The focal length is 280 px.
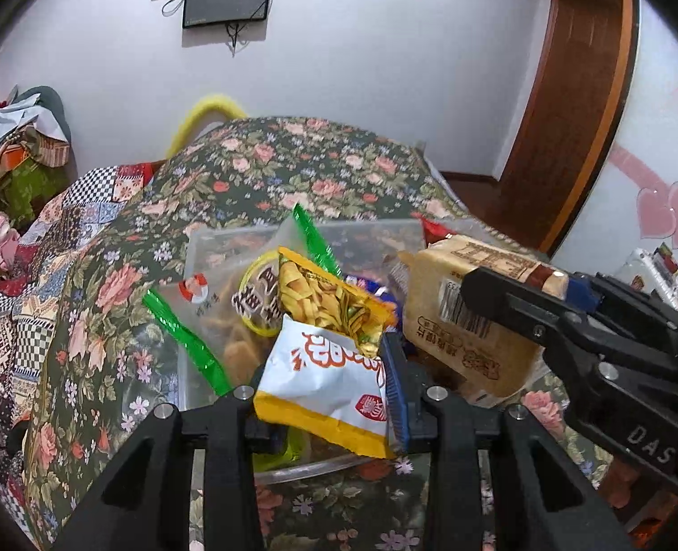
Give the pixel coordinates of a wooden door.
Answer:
(581, 93)

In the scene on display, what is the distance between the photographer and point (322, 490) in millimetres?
138

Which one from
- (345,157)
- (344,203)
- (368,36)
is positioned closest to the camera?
(344,203)

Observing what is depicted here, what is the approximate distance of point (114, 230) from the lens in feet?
0.954

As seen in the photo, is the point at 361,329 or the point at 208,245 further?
the point at 208,245

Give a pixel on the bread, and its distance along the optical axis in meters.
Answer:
(460,322), 0.118 meters

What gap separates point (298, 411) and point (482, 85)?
2.077 metres

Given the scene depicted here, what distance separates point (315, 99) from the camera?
1236 millimetres

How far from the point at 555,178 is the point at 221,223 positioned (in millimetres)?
2027

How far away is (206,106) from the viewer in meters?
1.064

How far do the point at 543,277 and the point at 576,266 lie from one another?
1305mm

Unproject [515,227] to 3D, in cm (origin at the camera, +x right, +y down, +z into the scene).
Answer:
(126.9, -34.5, 167.1)

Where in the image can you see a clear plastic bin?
(200, 250)

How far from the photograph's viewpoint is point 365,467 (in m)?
0.152

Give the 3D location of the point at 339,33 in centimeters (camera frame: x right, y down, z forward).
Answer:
(-0.6, -119.9, 97.7)

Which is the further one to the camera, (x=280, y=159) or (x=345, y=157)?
(x=345, y=157)

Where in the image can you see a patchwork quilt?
(51,250)

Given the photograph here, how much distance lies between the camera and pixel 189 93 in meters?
0.980

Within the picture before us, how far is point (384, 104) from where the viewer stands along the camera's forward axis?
1357 millimetres

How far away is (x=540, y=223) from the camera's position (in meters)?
1.578

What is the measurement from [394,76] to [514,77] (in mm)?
1026
